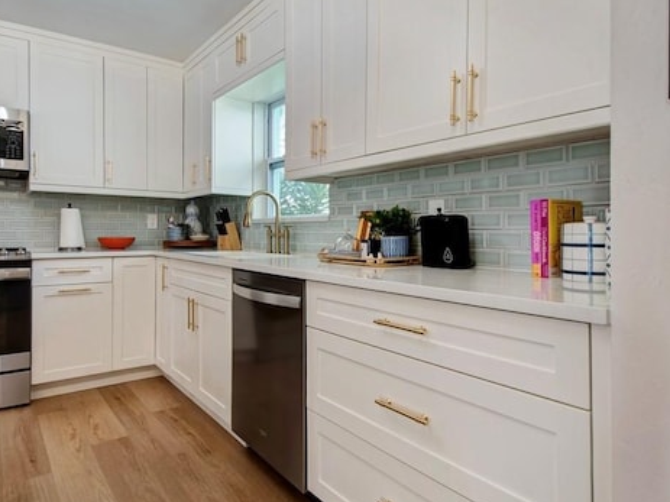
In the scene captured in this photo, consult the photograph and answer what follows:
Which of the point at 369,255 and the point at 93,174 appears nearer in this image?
the point at 369,255

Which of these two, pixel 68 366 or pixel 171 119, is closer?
pixel 68 366

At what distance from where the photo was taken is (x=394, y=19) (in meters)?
1.73

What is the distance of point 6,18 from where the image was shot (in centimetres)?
266

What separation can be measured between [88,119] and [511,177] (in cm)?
292

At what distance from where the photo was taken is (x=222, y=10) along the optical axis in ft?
8.74

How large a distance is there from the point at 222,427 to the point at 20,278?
1.51 m

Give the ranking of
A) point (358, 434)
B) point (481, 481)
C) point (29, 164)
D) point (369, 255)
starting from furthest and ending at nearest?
point (29, 164)
point (369, 255)
point (358, 434)
point (481, 481)

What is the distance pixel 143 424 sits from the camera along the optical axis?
2.34 metres

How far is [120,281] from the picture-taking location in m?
2.92

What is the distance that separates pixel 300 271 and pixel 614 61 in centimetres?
112

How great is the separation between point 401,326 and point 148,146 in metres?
2.89

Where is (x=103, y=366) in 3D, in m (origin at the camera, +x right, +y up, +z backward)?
(-1.59, -0.79, -2.85)

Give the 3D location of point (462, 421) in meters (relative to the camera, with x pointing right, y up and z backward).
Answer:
(0.32, -0.43, -1.15)

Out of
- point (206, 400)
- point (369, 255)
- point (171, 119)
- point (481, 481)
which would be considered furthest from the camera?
point (171, 119)

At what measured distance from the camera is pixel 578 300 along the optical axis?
985mm

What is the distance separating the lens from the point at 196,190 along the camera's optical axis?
335cm

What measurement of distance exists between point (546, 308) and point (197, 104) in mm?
3053

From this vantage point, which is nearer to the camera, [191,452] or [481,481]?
[481,481]

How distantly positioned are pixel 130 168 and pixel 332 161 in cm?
203

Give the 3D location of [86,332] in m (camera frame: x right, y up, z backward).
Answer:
(-1.68, -0.54, -2.78)

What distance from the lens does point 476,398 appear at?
1.11 metres

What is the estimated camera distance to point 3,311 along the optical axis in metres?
2.45
